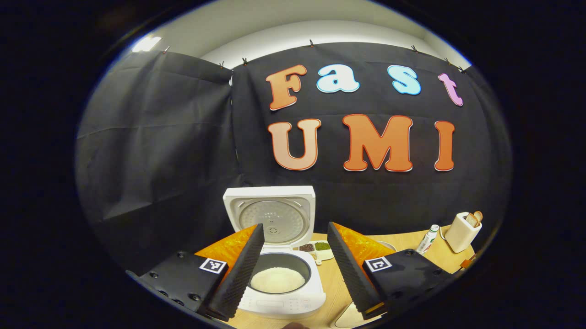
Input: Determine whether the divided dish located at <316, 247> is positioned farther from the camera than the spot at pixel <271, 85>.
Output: No.
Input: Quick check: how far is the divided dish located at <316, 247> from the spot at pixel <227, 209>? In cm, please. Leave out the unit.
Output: 49.3
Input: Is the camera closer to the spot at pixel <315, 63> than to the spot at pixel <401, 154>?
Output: No.
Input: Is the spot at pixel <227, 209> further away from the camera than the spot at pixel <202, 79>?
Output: No.
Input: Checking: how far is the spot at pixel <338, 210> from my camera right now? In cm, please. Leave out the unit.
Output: 75.0
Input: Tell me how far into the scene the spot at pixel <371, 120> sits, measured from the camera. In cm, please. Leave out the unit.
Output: 59.4
